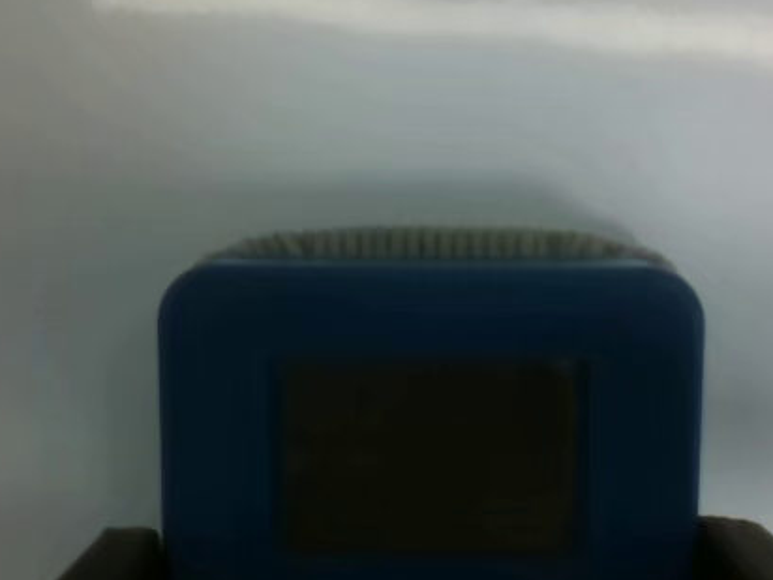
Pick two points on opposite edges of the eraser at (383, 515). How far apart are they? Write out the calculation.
Real span ≈ 5.4 cm
Opposite edges: (164, 515), (695, 515)
Span in the image = 695 - 164 = 531 px
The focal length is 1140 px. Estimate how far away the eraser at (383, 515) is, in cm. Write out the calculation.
Depth = focal length × real span / span in the image = 1140 × 5.4 / 531 = 11.6 cm
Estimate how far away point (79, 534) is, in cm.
14.1
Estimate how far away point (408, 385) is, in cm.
11.5
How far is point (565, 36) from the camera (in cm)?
13.6
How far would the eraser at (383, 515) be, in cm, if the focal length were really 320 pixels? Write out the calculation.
Depth = focal length × real span / span in the image = 320 × 5.4 / 531 = 3.3 cm
